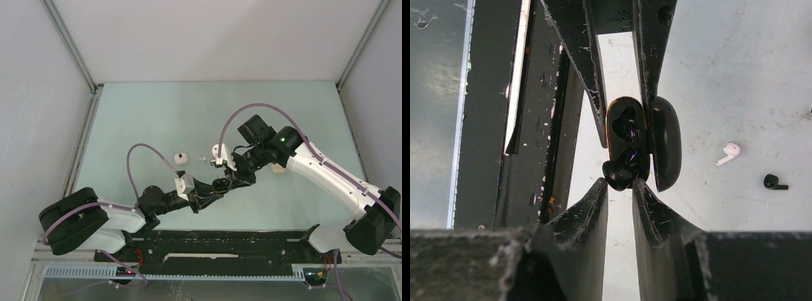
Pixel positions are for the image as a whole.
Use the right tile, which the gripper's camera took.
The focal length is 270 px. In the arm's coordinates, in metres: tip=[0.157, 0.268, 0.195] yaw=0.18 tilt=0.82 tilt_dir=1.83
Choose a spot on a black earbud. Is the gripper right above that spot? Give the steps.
Black earbud: pixel (619, 174)
Where the gripper would land: (619, 182)
Error right in the picture ≈ 0.000 m
Error up in the picture ≈ 0.004 m
Picture right, in the arm's axes = (cos(yaw), sin(yaw)) = (cos(0.18), sin(0.18)) = (0.984, 0.179)
Picture up, in the arm's axes = (-sin(yaw), cos(yaw)) = (-0.179, 0.984)
Move = error right × picture right + error up × picture up = 0.000 × (0.984, 0.179) + 0.004 × (-0.179, 0.984) = (-0.001, 0.004) m
Target = tip + move = (0.157, 0.268) + (-0.001, 0.004) = (0.156, 0.272) m
Distance to move = √((-0.001)² + 0.004²) = 0.004 m
Lined up (within 0.02 m)? 0.004 < 0.02, so yes
